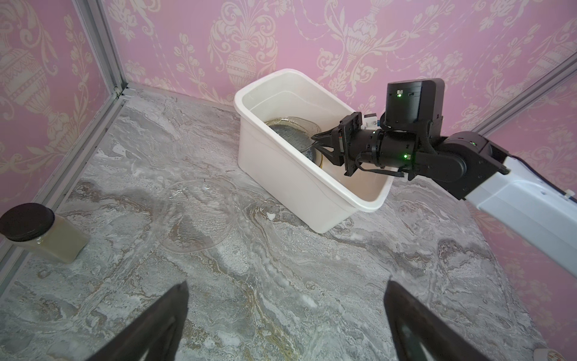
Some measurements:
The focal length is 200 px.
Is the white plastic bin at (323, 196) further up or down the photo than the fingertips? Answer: up
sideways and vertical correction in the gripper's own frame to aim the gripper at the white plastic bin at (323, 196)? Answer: right: 0.074 meters; down: 0.113 meters
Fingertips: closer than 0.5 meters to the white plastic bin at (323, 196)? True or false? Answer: true
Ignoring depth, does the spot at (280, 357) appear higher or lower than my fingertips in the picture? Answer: lower
